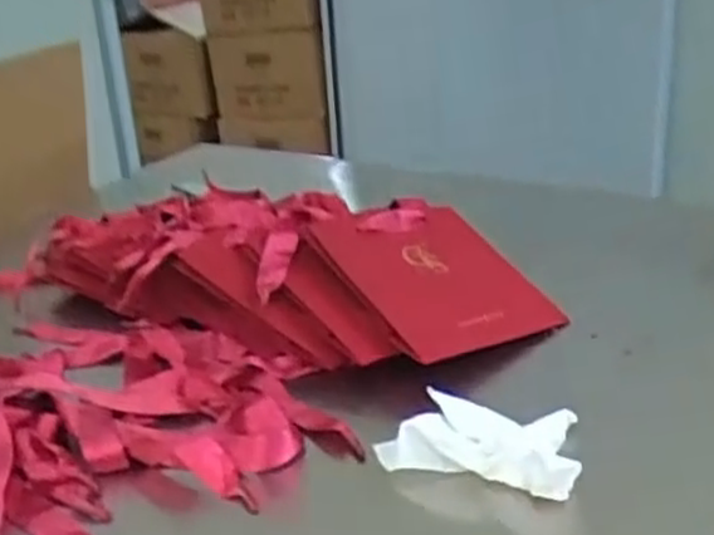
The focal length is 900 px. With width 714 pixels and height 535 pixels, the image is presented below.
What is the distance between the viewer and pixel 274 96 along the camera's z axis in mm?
2511

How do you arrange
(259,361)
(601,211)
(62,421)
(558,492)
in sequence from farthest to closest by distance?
1. (601,211)
2. (259,361)
3. (62,421)
4. (558,492)

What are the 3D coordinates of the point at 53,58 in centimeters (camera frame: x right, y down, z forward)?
(-32.5, -22.4, 95.3)

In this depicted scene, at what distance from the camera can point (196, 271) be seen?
0.623 m

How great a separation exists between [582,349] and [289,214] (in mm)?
224

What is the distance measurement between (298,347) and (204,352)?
2.75 inches

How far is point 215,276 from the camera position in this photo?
61.5 centimetres

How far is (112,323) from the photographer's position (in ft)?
2.270

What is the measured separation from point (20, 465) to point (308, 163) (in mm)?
598

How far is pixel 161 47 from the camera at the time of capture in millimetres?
2618

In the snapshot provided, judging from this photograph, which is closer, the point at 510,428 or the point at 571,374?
the point at 510,428

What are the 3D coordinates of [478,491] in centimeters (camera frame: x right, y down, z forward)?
(6.4, 11.9, 48.1)

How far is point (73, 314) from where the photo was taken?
0.706m

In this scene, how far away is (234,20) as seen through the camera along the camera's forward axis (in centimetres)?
251.7

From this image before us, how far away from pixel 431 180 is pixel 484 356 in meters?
0.402

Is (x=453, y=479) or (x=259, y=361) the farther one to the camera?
(x=259, y=361)

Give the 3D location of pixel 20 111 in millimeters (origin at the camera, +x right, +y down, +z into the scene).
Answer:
(-359, -167, 950)

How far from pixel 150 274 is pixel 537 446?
309 mm

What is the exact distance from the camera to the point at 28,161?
0.990 metres

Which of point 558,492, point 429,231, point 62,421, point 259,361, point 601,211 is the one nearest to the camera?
point 558,492

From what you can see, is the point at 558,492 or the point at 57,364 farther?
the point at 57,364

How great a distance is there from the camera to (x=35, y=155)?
988 millimetres

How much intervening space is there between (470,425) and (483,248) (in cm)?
21.0
